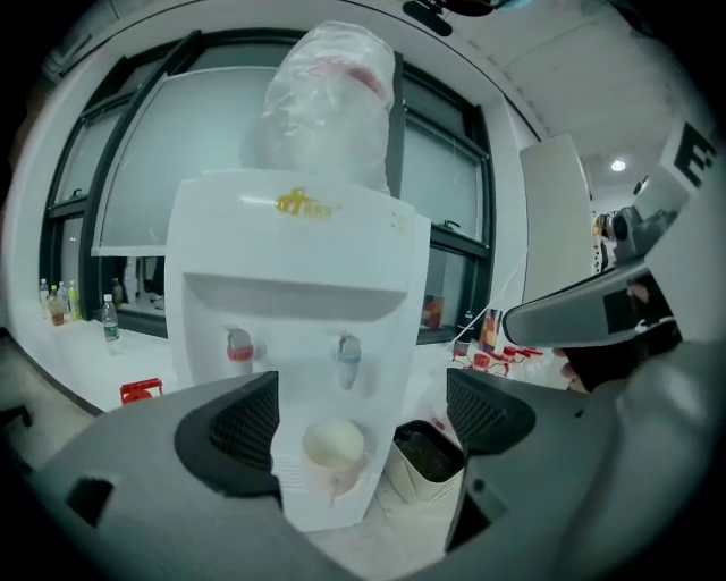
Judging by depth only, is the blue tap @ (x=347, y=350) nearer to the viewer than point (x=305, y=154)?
Yep
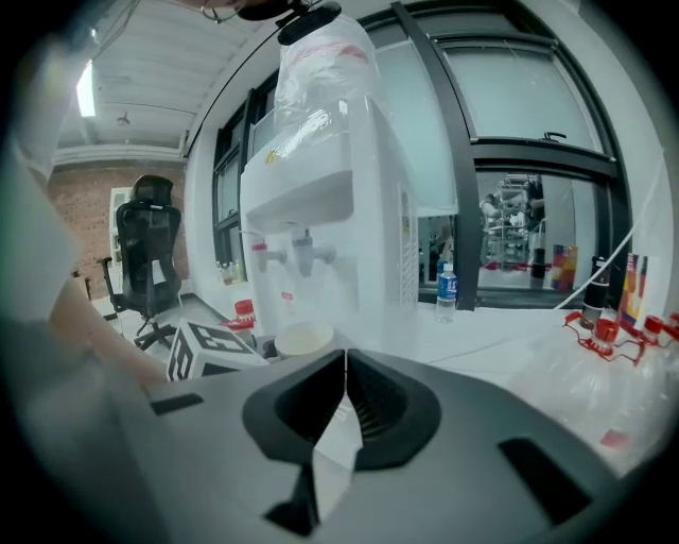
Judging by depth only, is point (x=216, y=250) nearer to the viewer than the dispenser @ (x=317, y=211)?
Nope
